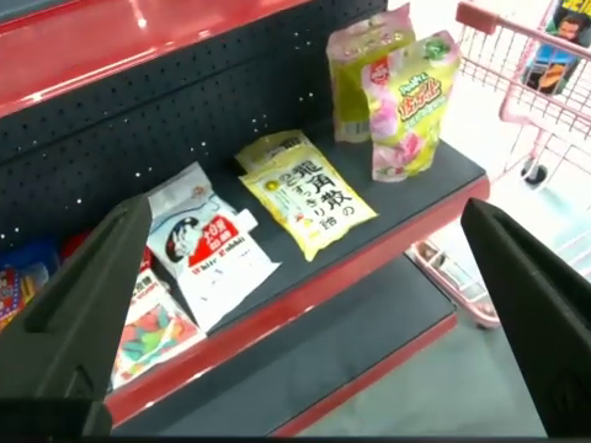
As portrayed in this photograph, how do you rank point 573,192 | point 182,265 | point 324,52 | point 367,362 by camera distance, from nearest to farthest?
point 182,265 → point 324,52 → point 367,362 → point 573,192

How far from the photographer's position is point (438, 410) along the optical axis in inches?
36.05

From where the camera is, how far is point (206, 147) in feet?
2.267

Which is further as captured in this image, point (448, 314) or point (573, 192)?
point (573, 192)

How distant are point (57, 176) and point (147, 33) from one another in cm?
44.5

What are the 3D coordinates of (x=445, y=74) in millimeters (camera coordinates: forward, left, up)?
(603, -215, 212)

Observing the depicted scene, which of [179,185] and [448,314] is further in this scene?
[448,314]

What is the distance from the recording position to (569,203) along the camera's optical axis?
119.4 centimetres

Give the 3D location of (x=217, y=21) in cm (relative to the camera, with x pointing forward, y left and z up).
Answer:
(24.2, 4.7, 11.8)

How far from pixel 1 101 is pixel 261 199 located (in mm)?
446

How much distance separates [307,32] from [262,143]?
0.635ft

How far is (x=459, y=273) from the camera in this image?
1.110m

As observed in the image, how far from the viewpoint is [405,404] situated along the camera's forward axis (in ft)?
3.029

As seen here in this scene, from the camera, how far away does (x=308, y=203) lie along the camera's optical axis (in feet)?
2.032

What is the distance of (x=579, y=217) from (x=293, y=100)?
3.013ft

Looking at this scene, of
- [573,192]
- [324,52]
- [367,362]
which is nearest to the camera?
[324,52]

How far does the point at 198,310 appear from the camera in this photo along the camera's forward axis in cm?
53.4

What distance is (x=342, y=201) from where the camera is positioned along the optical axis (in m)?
0.627

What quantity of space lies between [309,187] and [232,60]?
0.745 feet

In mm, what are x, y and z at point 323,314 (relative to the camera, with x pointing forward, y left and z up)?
(945, -63, -216)

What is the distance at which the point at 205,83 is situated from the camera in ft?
2.046

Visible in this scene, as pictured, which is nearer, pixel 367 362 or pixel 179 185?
pixel 179 185

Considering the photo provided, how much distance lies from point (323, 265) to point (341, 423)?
504mm
